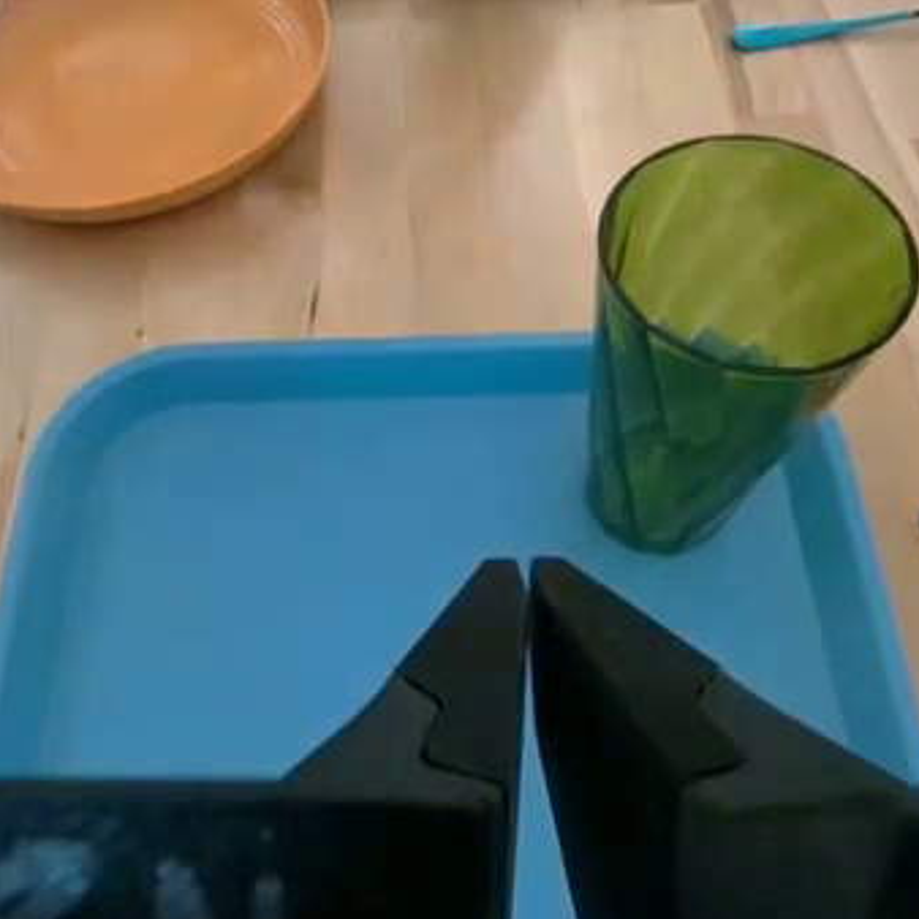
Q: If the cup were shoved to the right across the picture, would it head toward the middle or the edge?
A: the edge
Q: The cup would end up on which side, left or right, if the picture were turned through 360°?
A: right
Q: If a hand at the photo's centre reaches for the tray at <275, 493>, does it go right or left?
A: left
